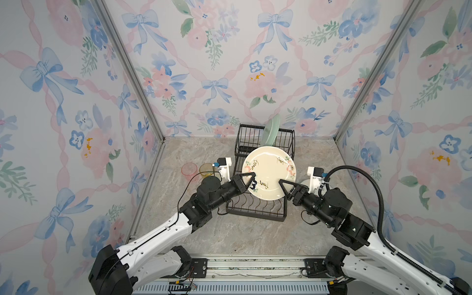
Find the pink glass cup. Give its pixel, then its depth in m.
(186, 168), 0.966 m
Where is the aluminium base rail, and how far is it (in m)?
(287, 275), 0.739 m
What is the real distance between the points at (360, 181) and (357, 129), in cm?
30.0
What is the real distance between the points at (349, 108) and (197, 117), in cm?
91.8
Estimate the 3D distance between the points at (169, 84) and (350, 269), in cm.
112.1
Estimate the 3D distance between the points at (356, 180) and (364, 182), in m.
0.061
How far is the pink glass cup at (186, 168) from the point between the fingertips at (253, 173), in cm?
42.9
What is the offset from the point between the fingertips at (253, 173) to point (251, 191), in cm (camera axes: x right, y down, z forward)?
-1.0, 6.0, -3.1
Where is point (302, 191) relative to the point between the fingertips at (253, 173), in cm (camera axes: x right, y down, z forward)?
14.9, 4.6, -10.4
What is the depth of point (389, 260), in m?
0.461
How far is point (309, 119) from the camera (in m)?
1.162
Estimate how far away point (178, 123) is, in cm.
118.2
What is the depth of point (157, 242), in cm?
46.2
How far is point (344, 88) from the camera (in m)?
1.001
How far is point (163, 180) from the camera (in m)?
1.022
